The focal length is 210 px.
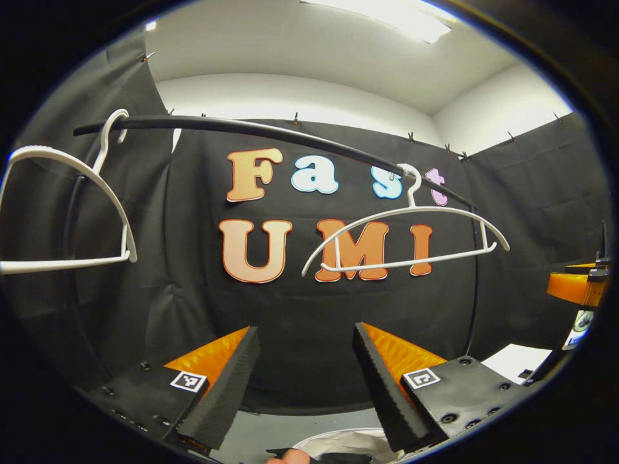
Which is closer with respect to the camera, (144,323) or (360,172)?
(144,323)

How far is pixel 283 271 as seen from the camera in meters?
0.871

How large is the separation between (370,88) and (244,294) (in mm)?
1977

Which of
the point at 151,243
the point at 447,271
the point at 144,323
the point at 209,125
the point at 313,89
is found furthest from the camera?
the point at 313,89

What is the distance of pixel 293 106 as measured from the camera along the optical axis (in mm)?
1117

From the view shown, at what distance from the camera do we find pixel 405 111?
1392mm

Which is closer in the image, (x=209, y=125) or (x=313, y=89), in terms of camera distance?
(x=209, y=125)

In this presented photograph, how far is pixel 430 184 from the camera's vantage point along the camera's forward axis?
0.347m

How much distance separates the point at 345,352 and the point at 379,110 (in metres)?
1.873

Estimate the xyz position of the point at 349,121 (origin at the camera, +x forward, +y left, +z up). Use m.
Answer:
(1.229, -0.280, 0.872)

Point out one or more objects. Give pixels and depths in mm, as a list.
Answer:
- black rail (278, 133): 203 mm

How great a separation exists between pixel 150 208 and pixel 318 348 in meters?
1.073

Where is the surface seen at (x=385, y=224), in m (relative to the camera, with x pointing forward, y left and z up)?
(0.909, -0.350, 0.039)

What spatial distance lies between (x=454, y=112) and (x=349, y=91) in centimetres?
99.2

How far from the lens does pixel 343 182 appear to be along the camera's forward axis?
0.933 meters

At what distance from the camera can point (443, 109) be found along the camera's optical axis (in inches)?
52.19

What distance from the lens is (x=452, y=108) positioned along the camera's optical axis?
1.195m

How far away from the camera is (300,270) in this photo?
0.875 metres
